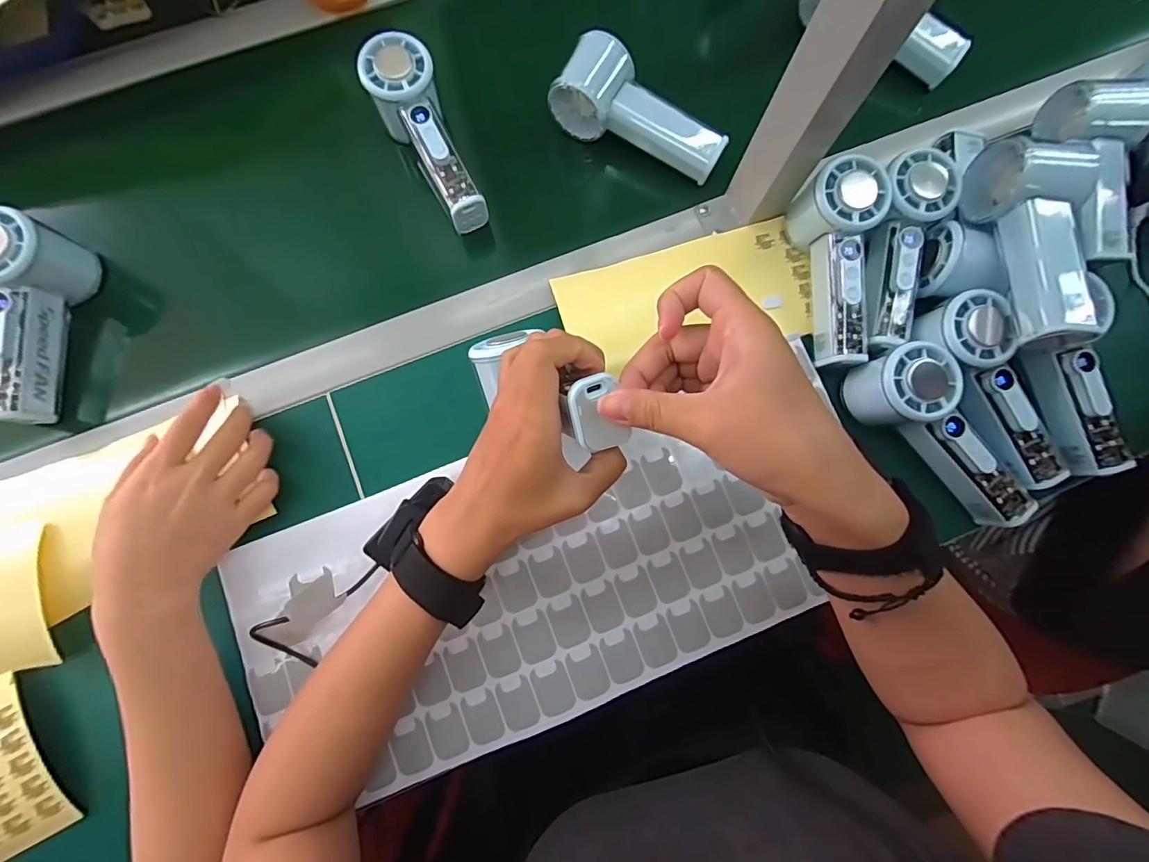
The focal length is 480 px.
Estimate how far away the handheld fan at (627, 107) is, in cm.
41.0
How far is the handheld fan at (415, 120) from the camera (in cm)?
41.6
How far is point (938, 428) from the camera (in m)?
0.333
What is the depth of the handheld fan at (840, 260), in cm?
39.0
